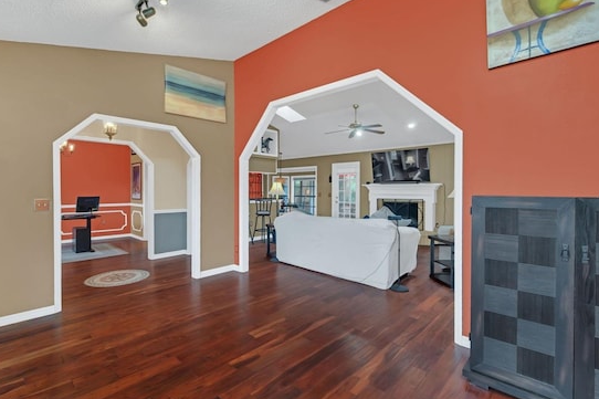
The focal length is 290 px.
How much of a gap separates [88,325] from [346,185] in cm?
744

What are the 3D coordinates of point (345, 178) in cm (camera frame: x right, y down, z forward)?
(139, -66, 913)

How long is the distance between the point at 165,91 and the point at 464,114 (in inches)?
141

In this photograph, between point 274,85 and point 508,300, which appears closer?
point 508,300

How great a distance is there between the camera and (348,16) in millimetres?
3166

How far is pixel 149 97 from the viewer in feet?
12.3

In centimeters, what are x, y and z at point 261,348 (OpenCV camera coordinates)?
(-33, 124, 244)

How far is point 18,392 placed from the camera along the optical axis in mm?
1831

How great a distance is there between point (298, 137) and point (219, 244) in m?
5.05

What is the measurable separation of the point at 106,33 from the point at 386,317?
4.17 meters

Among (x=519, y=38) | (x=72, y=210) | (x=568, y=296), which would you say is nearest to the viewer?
(x=568, y=296)

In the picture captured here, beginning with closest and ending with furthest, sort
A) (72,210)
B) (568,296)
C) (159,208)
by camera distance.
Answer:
(568,296)
(159,208)
(72,210)

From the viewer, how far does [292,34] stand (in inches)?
147

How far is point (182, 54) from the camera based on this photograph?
395 centimetres

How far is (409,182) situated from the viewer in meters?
7.76

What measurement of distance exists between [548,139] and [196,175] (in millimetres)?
3927

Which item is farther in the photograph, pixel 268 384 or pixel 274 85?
pixel 274 85

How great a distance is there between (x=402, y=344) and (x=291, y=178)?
830 cm

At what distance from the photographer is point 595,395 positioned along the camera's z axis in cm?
168

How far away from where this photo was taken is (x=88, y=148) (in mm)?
7197

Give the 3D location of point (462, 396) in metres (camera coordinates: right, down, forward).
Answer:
(1.04, 1.27, 1.96)

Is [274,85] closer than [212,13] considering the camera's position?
No

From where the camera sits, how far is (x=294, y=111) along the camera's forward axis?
7.39 metres
